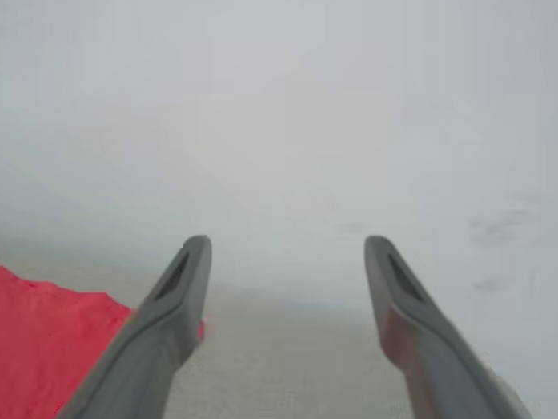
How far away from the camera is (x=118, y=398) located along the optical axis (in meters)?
0.063

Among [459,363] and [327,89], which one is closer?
[459,363]

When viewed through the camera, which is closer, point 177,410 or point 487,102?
point 177,410

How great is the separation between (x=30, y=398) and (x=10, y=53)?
49.2 centimetres

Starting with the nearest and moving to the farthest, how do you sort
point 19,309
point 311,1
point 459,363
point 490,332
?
point 459,363 → point 19,309 → point 311,1 → point 490,332

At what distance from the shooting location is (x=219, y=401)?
13.37 inches

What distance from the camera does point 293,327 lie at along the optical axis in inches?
17.88

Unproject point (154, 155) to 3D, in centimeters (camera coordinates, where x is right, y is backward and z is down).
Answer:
(-18.5, -58.2, -8.2)

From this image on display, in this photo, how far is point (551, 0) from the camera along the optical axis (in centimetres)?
42.5

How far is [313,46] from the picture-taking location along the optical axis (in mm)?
490

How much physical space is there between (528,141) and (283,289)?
1.323 feet

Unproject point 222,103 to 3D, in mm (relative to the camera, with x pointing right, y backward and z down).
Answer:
(-78, -536, -145)

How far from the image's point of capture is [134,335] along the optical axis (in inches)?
2.96

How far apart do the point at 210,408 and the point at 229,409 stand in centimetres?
1.6

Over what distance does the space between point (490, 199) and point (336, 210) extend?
20.7 cm

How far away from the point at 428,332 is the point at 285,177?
49.2 cm

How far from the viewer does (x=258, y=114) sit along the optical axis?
53.4 cm

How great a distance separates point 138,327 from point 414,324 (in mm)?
55

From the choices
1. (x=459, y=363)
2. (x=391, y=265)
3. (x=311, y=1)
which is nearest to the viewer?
(x=459, y=363)

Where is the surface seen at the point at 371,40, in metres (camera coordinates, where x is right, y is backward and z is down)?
(0.112, -0.476, -0.205)

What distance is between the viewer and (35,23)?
0.539 metres

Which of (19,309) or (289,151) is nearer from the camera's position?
(19,309)

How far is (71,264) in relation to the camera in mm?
507
